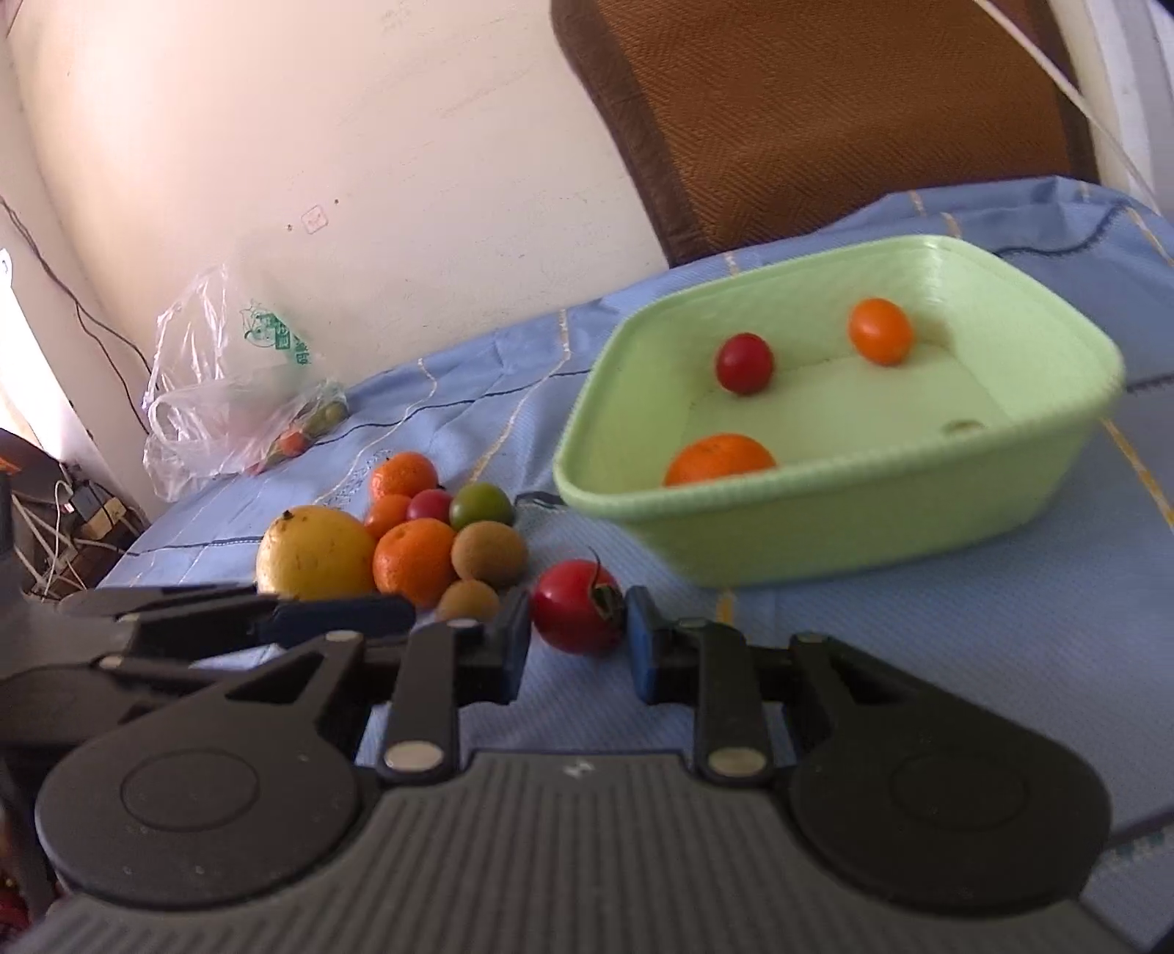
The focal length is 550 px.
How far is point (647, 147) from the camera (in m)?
0.351
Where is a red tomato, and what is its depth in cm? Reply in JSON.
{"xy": [577, 617], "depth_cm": 14.0}
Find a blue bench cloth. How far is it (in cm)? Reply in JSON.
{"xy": [918, 646], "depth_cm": 11.9}
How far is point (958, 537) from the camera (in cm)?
12.8
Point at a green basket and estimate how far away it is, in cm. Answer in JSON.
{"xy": [808, 514], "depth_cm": 12.5}
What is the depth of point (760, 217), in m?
0.363
